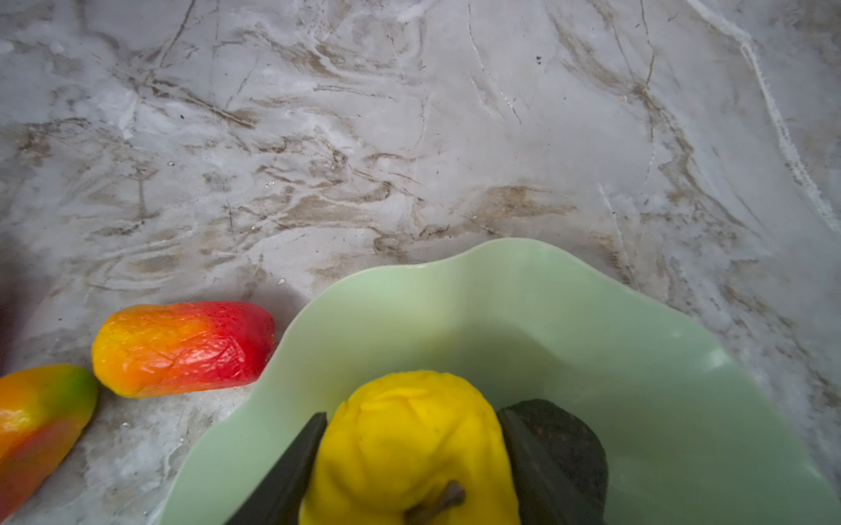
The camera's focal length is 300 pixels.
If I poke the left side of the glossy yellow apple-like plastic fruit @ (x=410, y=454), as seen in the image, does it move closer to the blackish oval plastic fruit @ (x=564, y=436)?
Yes.
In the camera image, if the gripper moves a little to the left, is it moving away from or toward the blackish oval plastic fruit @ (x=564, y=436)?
Away from.
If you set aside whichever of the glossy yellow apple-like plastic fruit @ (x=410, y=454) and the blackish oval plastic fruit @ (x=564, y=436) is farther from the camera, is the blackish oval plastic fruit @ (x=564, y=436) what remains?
No.
